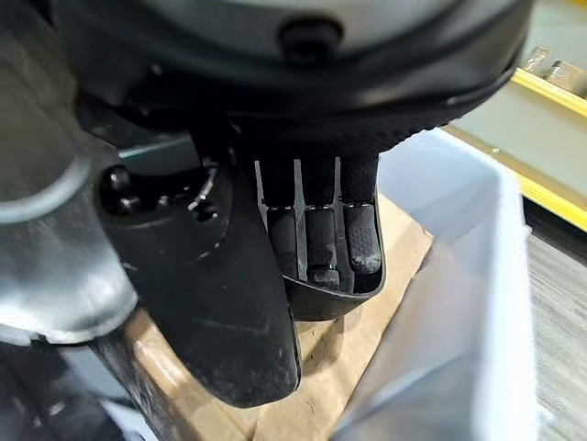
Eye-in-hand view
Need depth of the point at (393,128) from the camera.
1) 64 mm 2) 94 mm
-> 1)
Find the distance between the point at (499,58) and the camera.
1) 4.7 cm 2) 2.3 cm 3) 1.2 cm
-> 1)
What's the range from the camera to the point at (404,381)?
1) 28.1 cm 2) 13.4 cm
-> 2)
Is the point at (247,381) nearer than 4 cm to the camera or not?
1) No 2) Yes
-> 1)
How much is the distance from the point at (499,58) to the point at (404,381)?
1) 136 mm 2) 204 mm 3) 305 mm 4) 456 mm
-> 1)
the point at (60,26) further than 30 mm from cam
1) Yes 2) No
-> 1)
